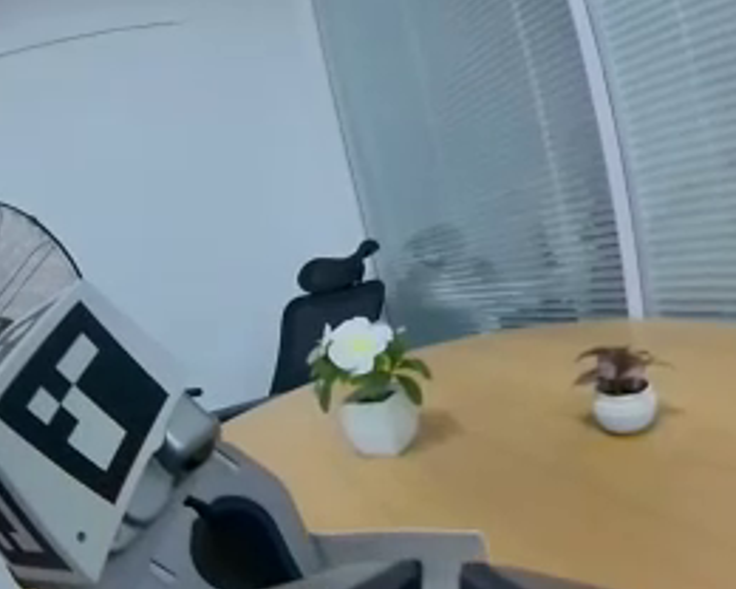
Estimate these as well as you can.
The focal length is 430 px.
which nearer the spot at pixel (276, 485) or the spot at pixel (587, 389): the spot at pixel (276, 485)
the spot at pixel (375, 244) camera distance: 1399 millimetres
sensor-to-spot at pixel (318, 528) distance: 348 millimetres
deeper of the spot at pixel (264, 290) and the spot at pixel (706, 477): the spot at pixel (264, 290)
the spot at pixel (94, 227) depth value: 1507 millimetres
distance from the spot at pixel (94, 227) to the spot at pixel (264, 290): 679 millimetres
